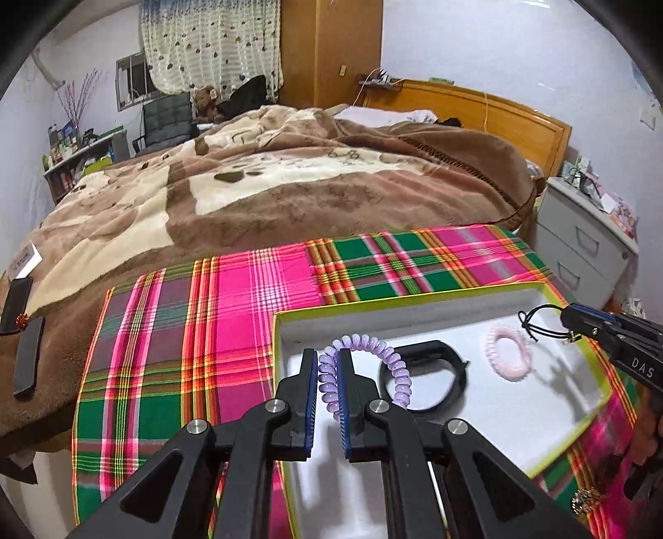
Input: Tell me if the spot at <533, 380> is nearer to the camera than 80mm.
Output: nope
Input: Tell me if the spot at <480, 310> is nearer to the camera than 500mm.
Output: yep
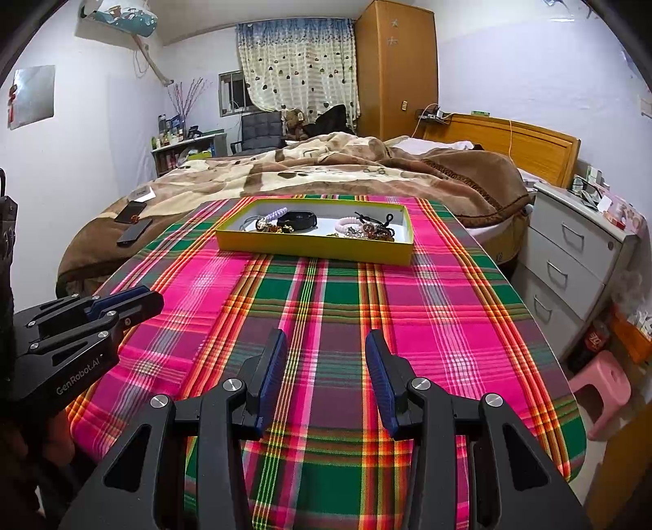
Input: Tell me if the spot at <310, 80> is nearer to the camera than 1400mm.
Output: nope
Input: Tell me if the spot at <233, 210> is nearer to the camera than 390mm.
Output: nope
